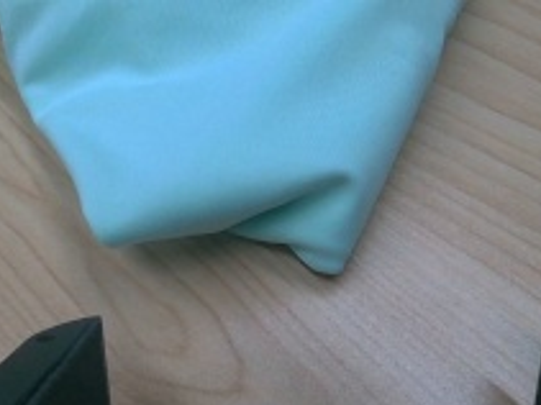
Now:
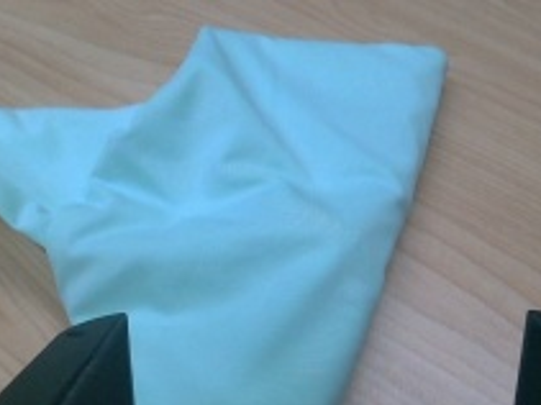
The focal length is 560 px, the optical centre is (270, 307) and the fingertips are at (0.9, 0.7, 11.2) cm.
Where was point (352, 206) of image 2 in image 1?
out of view
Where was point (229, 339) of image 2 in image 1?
[224, 91]
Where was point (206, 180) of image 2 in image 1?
out of view
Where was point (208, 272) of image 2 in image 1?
[200, 16]
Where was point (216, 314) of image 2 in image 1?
[207, 65]
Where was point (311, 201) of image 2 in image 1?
out of view
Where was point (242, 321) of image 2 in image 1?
[243, 69]
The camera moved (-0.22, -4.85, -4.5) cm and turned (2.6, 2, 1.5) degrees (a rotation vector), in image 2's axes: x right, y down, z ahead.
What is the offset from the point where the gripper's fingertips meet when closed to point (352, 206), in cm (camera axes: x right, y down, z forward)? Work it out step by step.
Same point in image 1: out of view, so can't triangulate
Depth ≈ 18.2 cm
Right of the camera = (x - centre x) × depth / focal length = (352 - 270) × 18.2 / 560 = 2.7 cm
Down from the camera = (y - centre y) × depth / focal length = (206 - 307) × 18.2 / 560 = -3.3 cm
From the fingertips = (right, down, depth) - fingertips = (2.7, -3.3, 18.2) - (0.9, 0.7, 11.2) = (1.8, -4.0, 7.0) cm
Is that point where the fingertips would close? no
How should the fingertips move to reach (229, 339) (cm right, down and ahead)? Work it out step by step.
Same point in image 1: (224, 91)
Lens distortion: small
With the camera's turn undone = (224, 91) rotated by (-2.6, -2, -1.5) degrees = (200, 120)
Disparity in y = 120 - 339 = -219 px
Pixels from centre = 120 - 307 = -187 px
Depth = (focal length × move down - pixels from centre × move ahead) / disparity = (560 × (-4.85) - (-187) × (-4.5)) / (-219) = (-2716 - 841.5) / (-219) = -3557.5 / (-219) = 16.2 cm
Right of the camera = (x - centre x) × depth / focal length = (229 - 270) × 16.2 / 560 = -1.2 cm
Down from the camera = (y - centre y) × depth / focal length = (339 - 307) × 16.2 / 560 = 0.9 cm
From the fingertips = (right, down, depth) - fingertips = (-1.2, 0.9, 16.2) - (0.9, 0.7, 11.2) = (-2.1, 0.2, 5.0) cm
Is that point where the fingertips would close? no
